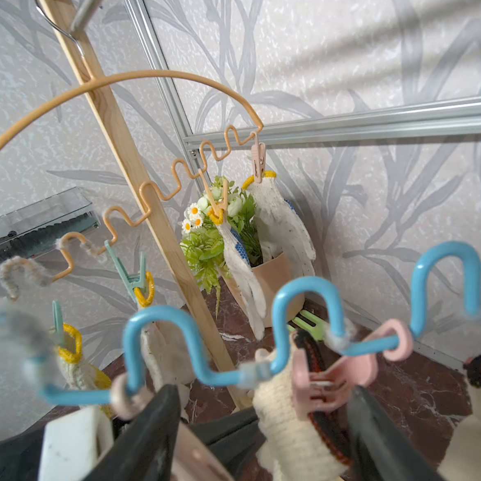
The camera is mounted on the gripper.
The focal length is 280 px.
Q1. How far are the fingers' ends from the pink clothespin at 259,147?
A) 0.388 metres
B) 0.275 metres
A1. A

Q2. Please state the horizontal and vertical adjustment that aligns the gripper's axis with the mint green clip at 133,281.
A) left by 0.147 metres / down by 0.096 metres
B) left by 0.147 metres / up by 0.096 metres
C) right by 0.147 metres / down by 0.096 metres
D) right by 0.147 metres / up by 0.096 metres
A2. A

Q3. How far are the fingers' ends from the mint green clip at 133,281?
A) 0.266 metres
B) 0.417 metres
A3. A

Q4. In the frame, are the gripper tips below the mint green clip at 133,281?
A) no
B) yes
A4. B

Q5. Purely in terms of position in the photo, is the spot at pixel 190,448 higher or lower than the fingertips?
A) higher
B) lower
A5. B

